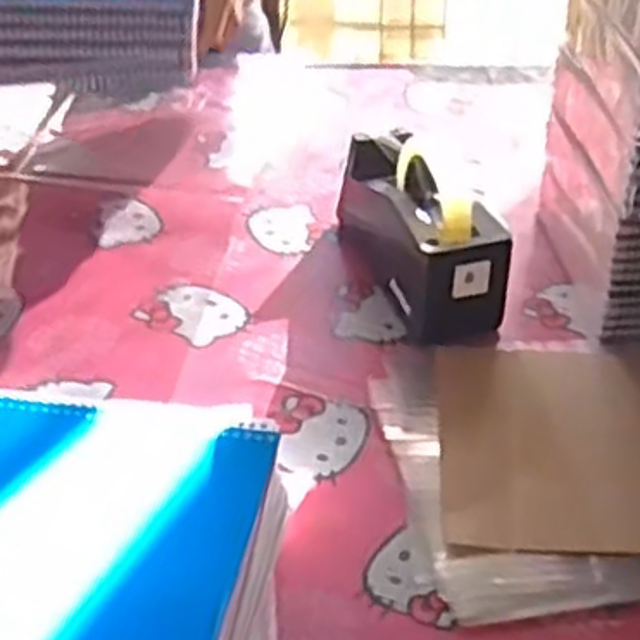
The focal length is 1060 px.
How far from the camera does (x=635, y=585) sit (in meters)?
0.650

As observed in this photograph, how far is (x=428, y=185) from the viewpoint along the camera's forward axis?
33.24 inches

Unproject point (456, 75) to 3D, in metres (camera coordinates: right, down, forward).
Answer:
(0.164, -0.296, 1.269)

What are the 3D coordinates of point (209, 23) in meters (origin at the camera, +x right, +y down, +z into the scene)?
(-0.100, -0.271, 0.977)

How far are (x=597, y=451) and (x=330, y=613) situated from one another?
22.1 cm

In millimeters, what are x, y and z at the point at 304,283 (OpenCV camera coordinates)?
(-13, -31, 921)

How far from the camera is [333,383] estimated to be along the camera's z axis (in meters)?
0.813

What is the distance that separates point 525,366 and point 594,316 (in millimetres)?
101

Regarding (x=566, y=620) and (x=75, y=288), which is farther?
(x=75, y=288)

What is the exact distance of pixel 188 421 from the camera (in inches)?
25.07

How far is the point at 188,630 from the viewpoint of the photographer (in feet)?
1.634

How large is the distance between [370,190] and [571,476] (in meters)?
0.331

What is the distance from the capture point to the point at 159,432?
0.617m

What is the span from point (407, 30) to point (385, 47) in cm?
5.1

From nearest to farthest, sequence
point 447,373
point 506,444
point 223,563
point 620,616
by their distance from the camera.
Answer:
point 223,563, point 620,616, point 506,444, point 447,373

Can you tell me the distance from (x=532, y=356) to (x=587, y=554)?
19.8 cm

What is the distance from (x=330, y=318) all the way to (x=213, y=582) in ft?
1.273

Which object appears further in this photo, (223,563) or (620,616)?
(620,616)

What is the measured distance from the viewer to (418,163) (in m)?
0.858

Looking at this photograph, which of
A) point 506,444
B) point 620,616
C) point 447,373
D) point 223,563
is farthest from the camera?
point 447,373

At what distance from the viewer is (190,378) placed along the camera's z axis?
2.701 ft

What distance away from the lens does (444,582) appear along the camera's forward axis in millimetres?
660

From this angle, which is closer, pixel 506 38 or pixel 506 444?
pixel 506 444
